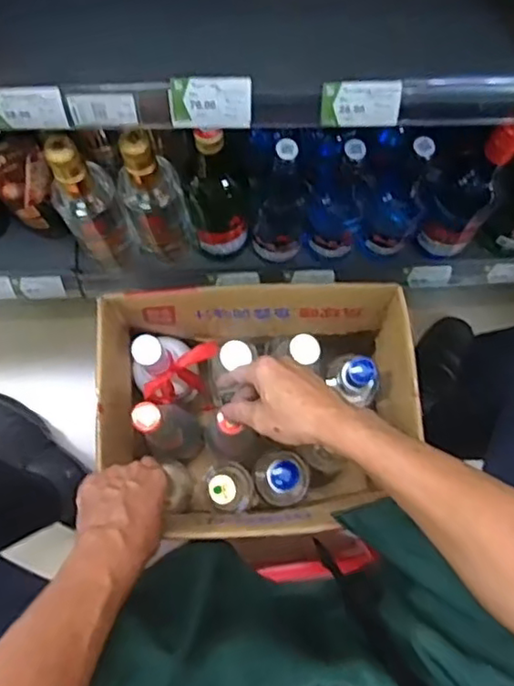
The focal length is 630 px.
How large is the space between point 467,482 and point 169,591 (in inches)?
10.90

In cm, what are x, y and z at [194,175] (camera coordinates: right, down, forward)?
(-6.8, -18.2, 67.9)

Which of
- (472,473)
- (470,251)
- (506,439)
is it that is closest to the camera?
(472,473)

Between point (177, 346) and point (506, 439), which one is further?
point (177, 346)

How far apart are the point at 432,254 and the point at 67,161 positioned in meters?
0.49

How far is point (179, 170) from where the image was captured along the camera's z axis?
0.70 m

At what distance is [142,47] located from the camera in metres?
0.66

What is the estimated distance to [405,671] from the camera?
1.477 feet

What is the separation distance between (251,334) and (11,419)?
1.297 feet

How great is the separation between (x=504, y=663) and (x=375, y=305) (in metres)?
0.39

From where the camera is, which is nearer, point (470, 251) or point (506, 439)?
point (506, 439)

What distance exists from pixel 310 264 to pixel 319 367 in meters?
0.14

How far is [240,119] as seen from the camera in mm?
566

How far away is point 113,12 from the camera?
64.3cm

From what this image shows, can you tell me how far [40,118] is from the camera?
567 mm

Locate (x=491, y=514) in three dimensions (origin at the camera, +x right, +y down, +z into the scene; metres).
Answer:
(0.163, 0.119, 0.446)

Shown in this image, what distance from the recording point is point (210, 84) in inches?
21.38

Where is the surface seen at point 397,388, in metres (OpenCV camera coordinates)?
(0.159, 0.051, 0.719)

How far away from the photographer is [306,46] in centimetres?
65.4

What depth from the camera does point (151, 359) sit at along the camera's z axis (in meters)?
0.71

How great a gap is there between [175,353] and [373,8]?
447mm

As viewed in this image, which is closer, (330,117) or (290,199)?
(330,117)

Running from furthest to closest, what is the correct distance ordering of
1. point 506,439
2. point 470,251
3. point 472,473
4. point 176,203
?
point 470,251 → point 176,203 → point 506,439 → point 472,473
